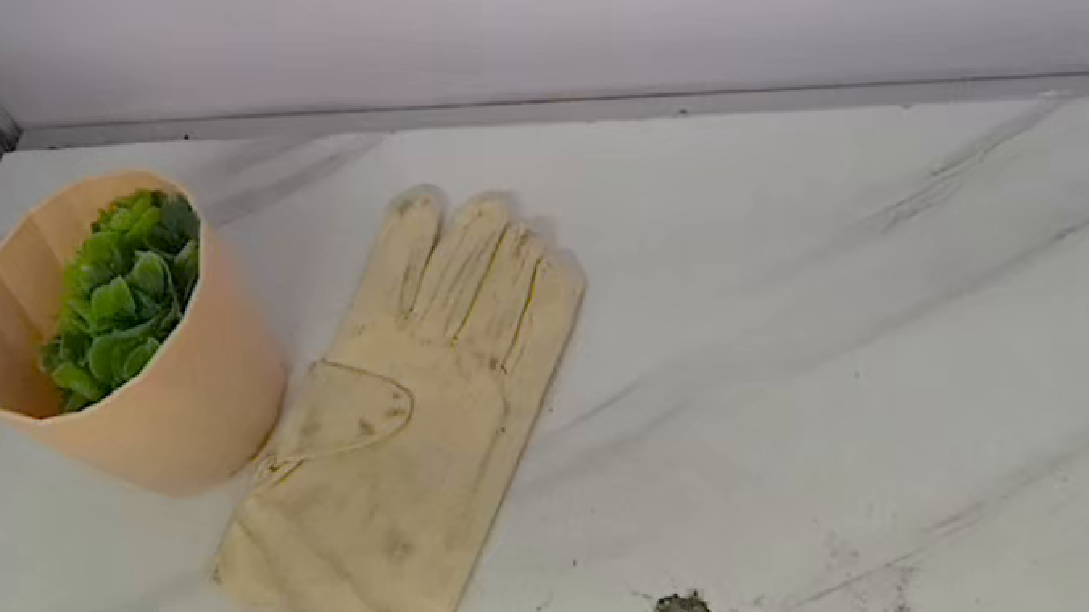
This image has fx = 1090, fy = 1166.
**Answer right or left: where is the beige glove relative to the green plant in the photo?**
right

**Should the green plant go down or up in the frame in order to reach the beige glove?**
down

